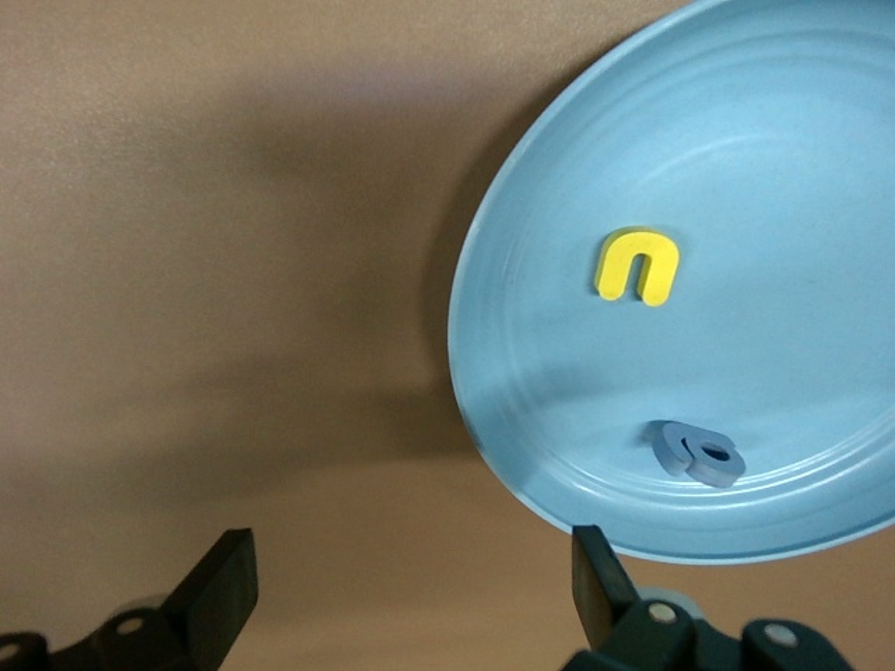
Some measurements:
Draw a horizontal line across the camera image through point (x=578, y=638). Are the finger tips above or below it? In the camera image, the finger tips are above point (x=578, y=638).
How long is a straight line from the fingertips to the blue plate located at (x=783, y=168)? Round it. Something like 0.16 metres.
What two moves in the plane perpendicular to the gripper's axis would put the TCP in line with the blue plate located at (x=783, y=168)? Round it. You'd move 0.11 metres to the right and 0.11 metres up.
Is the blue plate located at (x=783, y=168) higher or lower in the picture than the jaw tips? In the picture, the blue plate located at (x=783, y=168) appears higher than the jaw tips.
